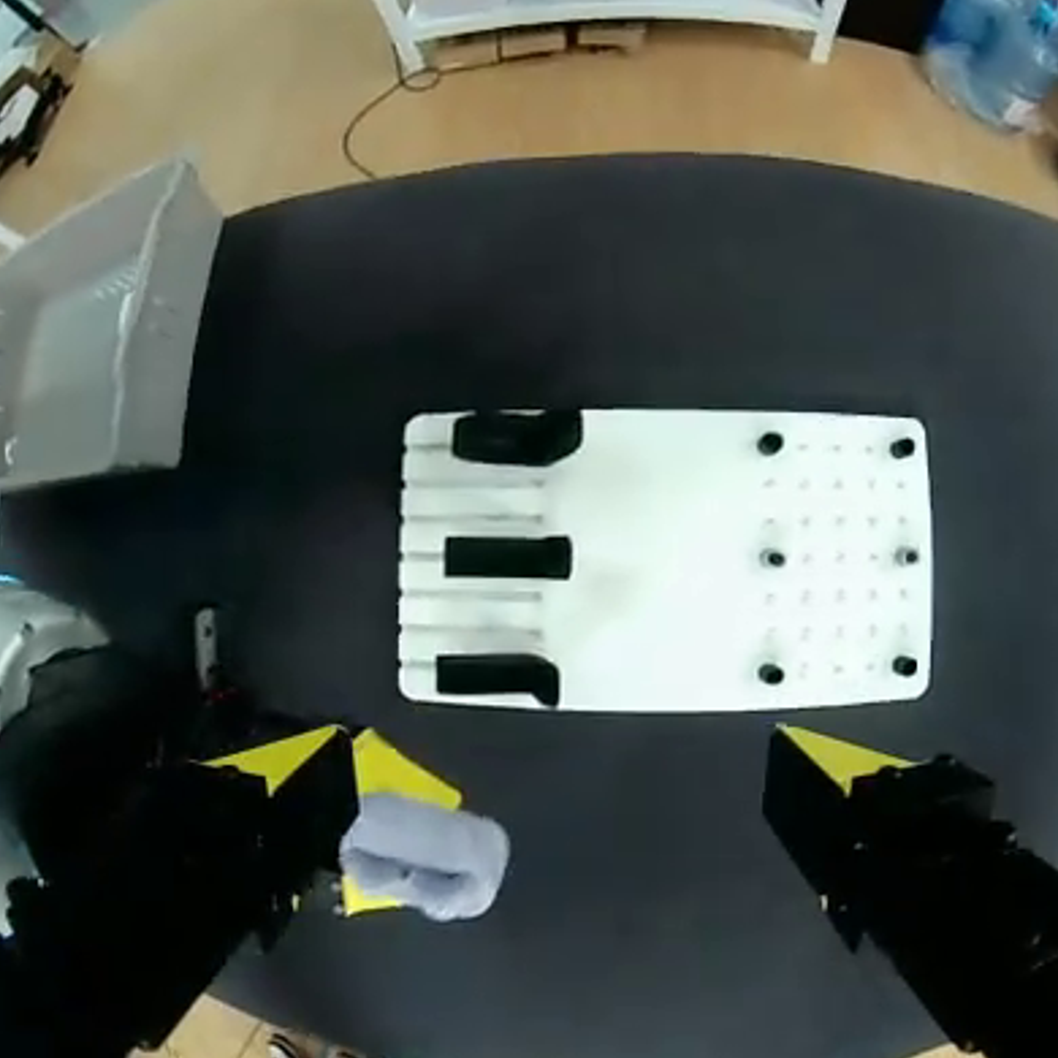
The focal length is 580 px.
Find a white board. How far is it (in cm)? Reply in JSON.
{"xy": [671, 619], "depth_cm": 29.1}
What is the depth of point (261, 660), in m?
0.32
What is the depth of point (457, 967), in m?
0.29
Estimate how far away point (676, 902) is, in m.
0.28
